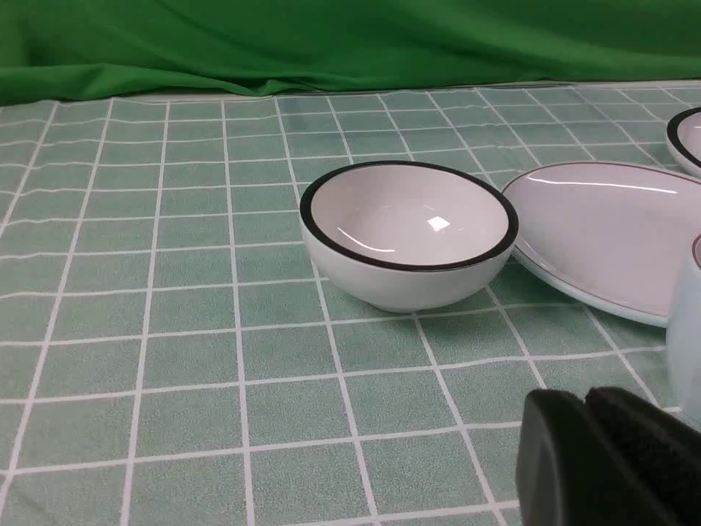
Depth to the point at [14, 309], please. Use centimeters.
About 34.1 centimeters
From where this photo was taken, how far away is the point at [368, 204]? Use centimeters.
About 37.8 centimeters
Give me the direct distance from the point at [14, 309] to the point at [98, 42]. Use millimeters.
About 321 millimeters
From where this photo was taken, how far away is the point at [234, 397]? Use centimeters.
About 29.8 centimeters
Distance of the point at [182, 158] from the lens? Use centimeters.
About 49.5 centimeters
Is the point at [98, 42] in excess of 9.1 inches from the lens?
Yes
